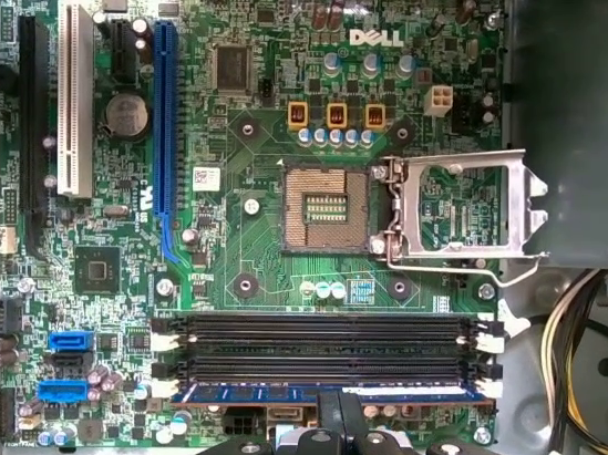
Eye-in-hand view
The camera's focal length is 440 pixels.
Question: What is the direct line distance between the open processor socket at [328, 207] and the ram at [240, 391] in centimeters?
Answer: 9.5 centimetres

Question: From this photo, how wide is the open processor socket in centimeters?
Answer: 4.0 centimetres

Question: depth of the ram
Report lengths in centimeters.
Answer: 19.8 centimetres

